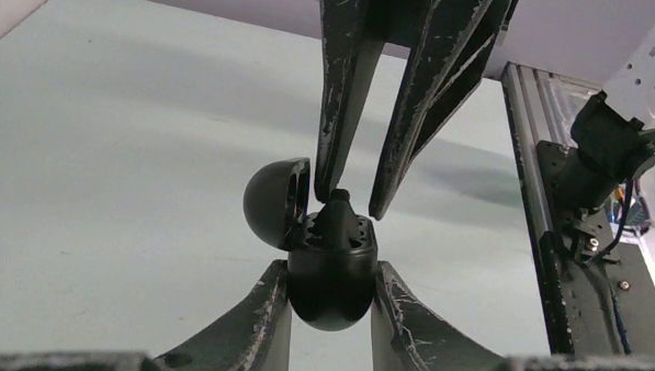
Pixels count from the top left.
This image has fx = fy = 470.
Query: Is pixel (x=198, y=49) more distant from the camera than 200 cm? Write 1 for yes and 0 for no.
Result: 0
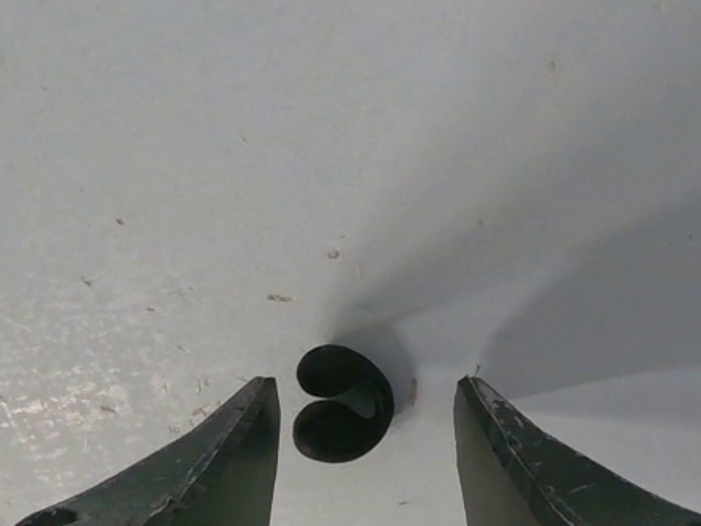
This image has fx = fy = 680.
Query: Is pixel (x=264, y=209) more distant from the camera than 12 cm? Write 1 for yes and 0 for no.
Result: 1
